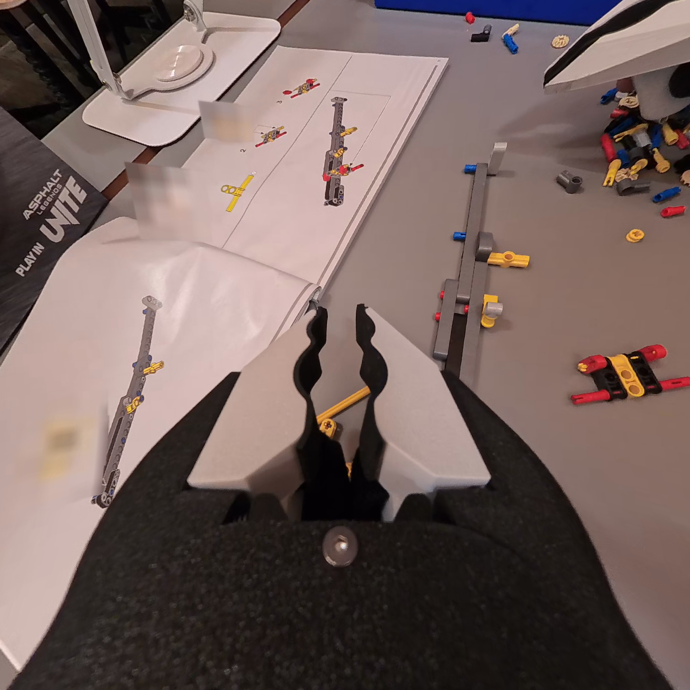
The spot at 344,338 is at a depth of 19.3 centimeters.
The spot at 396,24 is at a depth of 31.1 centimeters.
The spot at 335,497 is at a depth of 15.6 centimeters.
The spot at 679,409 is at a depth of 14.8 centimeters.
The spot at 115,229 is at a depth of 23.3 centimeters.
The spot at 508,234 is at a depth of 20.0 centimeters.
